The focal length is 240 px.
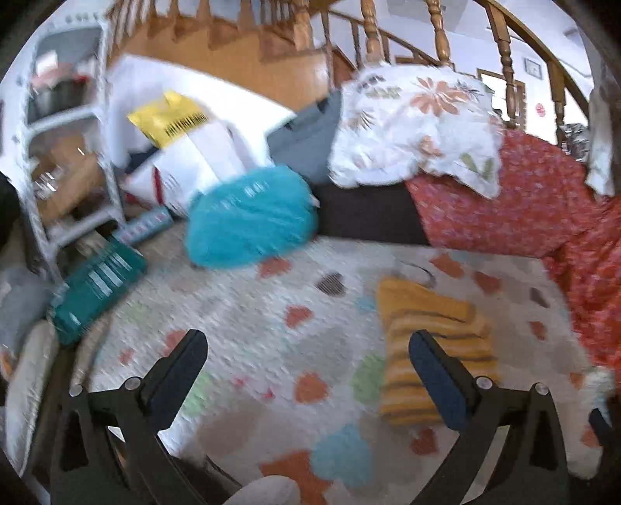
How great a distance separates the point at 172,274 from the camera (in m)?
0.59

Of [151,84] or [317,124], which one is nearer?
[317,124]

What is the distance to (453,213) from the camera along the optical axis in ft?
1.88

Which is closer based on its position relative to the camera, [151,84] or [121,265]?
[121,265]

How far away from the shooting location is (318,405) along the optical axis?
0.30m

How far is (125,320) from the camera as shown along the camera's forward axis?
43.5 cm

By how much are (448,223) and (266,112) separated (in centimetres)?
70.7

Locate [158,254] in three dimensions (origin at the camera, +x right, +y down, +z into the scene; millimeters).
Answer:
(-451, -20, 616)

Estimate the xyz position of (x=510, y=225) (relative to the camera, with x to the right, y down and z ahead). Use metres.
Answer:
(0.591, -0.104, 0.506)

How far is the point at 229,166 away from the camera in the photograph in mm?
743

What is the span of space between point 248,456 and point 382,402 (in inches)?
7.78

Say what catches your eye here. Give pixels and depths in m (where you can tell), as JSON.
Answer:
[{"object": "white floral pillow", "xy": [419, 124], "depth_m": 0.457}, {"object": "teal box", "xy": [92, 287]}, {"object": "wooden stair rail", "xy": [438, 30]}]

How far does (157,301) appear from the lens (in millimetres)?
504

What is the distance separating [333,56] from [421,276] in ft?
2.54

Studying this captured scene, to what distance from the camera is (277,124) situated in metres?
0.73

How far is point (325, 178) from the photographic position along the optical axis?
2.214 ft

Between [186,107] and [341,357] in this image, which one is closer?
[341,357]

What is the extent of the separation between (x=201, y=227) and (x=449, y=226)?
68.9 centimetres
